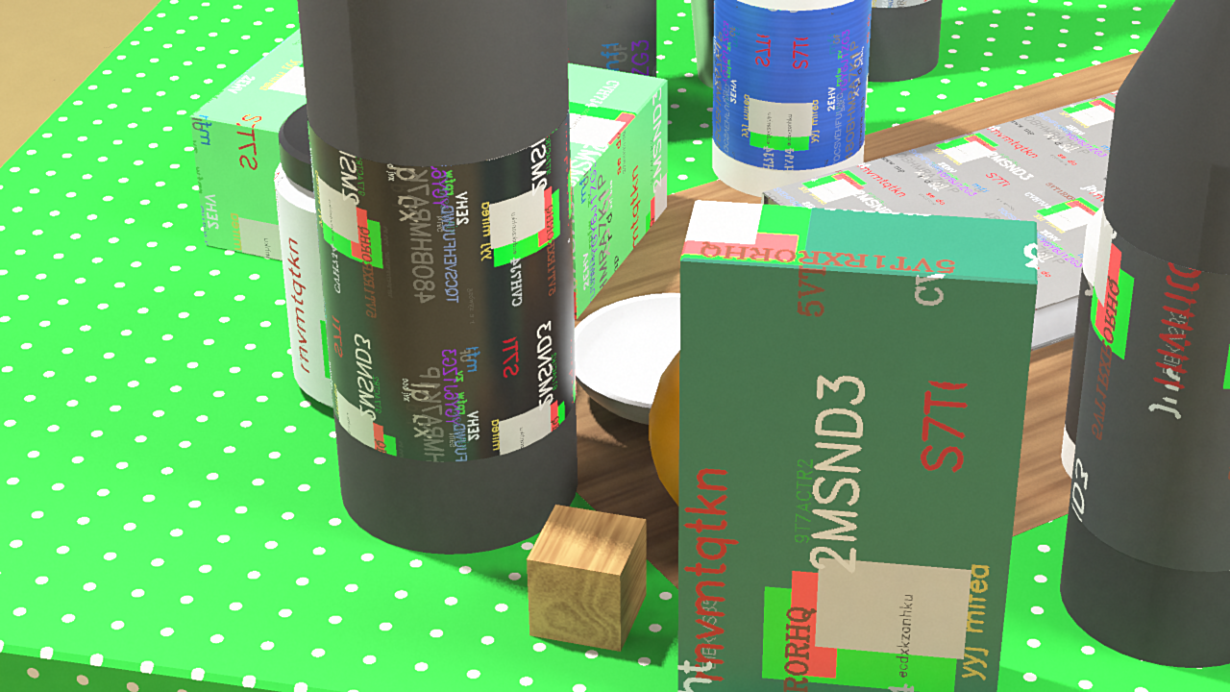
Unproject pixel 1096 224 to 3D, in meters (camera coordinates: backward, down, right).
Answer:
(-0.817, -0.043, 0.170)

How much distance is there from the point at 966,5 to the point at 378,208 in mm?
560

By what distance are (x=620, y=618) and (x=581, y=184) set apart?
0.743 ft

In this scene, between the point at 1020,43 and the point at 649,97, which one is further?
the point at 1020,43

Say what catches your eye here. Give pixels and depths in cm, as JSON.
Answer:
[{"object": "box", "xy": [848, 446], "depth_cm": 69.1}]

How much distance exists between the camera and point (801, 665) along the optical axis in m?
0.737

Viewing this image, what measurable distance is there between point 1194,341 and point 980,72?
47.5 centimetres

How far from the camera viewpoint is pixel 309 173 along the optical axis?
84.8 cm

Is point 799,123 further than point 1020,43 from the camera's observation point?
No

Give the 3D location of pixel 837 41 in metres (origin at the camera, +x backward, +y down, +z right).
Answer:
(-1.012, -0.133, 0.097)

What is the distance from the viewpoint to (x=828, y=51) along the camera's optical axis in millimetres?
1012

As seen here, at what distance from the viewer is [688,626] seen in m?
0.736

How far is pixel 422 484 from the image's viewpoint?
31.90 inches

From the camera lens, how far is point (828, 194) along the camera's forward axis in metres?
1.009

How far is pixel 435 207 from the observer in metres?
0.751

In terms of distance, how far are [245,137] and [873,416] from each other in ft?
1.279

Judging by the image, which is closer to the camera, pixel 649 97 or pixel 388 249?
pixel 388 249

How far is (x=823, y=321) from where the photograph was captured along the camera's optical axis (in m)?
0.669
